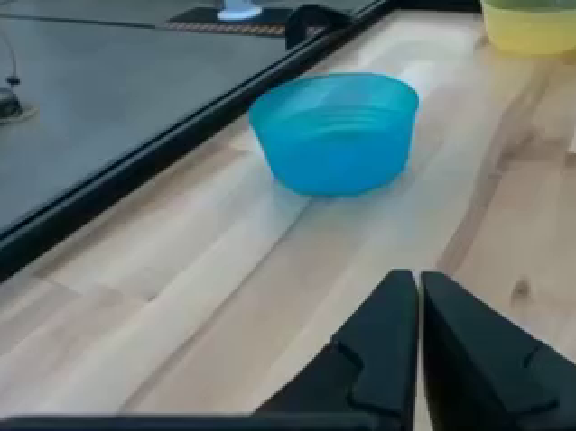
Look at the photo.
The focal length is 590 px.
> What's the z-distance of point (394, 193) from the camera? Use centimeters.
About 44.6 cm
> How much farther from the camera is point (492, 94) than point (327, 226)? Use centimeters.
About 12.9 cm
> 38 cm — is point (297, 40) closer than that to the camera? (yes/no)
No
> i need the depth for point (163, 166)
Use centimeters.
About 52.1 cm
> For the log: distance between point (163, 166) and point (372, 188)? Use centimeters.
About 18.7 cm
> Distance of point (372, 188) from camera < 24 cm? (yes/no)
No
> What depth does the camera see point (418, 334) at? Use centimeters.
About 8.2 cm
